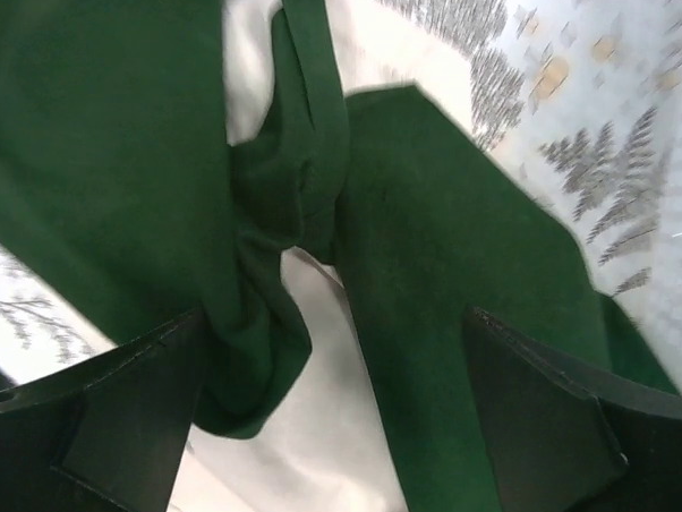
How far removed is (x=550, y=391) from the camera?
0.09m

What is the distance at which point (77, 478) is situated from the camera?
0.07 meters

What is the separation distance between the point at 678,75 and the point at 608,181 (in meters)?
0.06

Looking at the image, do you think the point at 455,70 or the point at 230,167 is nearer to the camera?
the point at 230,167

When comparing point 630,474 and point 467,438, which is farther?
point 467,438

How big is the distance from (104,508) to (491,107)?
0.21 meters

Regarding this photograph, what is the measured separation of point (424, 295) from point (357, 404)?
0.06 metres

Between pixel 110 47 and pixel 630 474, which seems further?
pixel 110 47

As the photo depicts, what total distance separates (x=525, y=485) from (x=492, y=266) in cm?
10.0

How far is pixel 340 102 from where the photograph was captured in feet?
0.51

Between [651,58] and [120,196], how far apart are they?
0.774 feet

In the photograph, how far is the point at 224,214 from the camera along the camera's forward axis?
0.478 ft

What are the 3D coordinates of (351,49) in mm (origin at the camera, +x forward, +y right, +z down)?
(215, 5, -99)

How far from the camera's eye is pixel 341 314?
19.9 centimetres

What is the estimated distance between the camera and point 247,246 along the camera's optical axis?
14.7 centimetres

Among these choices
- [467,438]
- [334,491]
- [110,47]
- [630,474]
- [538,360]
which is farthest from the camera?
[334,491]

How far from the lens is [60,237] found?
0.15 meters

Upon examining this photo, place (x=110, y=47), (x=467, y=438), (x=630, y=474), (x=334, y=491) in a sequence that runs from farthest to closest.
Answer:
(x=334, y=491) → (x=467, y=438) → (x=110, y=47) → (x=630, y=474)

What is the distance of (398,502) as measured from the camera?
198 mm

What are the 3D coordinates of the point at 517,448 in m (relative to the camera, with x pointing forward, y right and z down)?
(0.102, 0.041, 0.044)

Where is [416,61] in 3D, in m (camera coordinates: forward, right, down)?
(0.213, 0.036, -0.093)

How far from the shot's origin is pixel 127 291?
0.486 ft

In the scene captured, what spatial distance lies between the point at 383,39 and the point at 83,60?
0.13 metres
